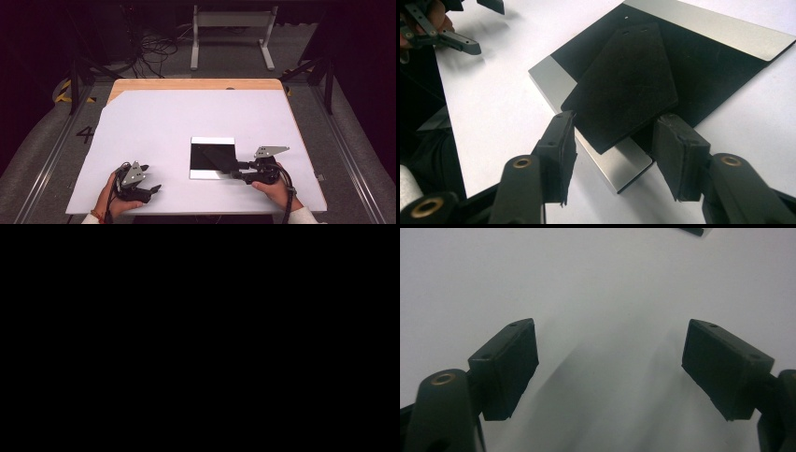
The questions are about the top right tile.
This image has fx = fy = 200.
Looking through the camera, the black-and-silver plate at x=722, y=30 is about 17 cm away.
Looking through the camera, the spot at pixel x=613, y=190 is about 13 cm away.
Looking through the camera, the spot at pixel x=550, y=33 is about 25 cm away.
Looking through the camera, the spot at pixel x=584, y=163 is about 14 cm away.
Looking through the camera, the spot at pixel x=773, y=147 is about 11 cm away.
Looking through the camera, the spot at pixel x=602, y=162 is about 14 cm away.
